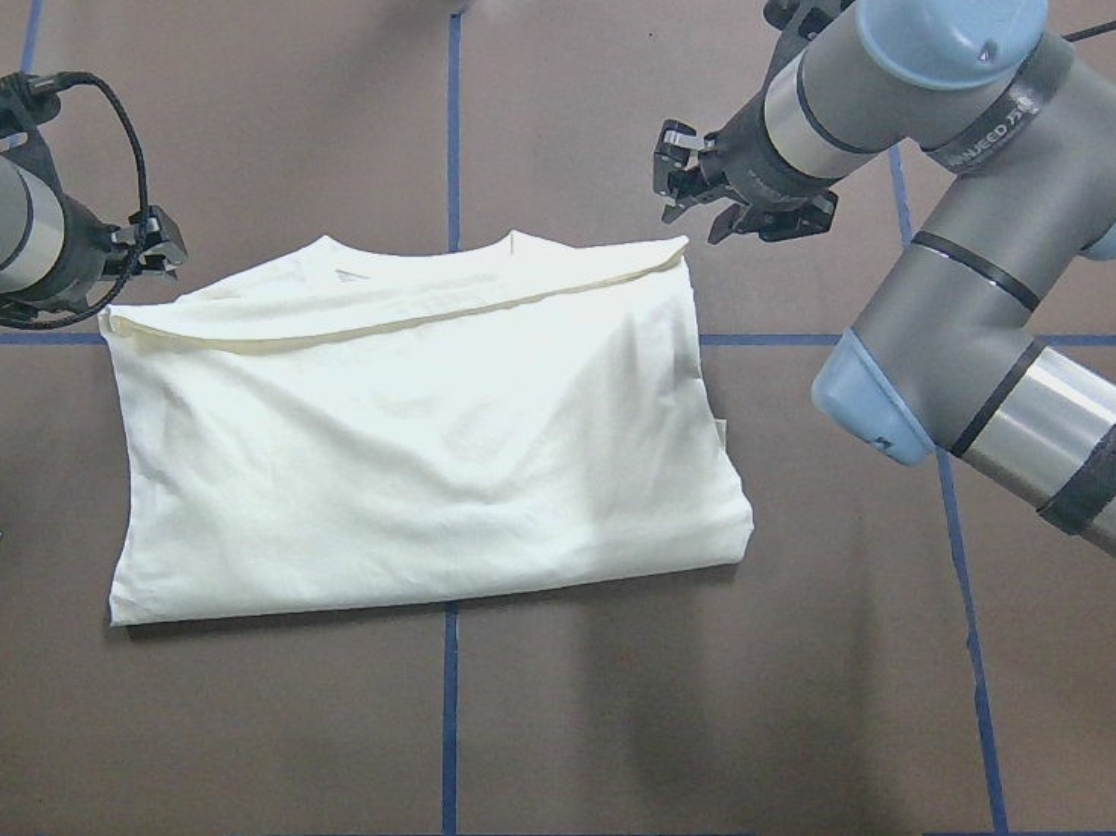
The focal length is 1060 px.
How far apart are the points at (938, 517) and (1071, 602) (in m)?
0.114
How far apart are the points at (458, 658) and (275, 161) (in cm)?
48.2
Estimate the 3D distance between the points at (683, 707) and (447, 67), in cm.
61.7
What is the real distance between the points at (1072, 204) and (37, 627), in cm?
73.6
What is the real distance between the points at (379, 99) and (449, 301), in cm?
23.1
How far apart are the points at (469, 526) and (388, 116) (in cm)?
40.8
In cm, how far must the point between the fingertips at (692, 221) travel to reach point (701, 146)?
11.4
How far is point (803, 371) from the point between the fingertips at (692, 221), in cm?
16.9
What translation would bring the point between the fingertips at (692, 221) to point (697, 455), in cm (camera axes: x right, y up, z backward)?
0.8, -18.1, -2.1
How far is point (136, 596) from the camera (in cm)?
79.5
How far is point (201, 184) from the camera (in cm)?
94.8
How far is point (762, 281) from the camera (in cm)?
92.6
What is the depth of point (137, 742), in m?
0.781
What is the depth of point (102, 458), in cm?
85.8
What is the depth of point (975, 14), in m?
0.494
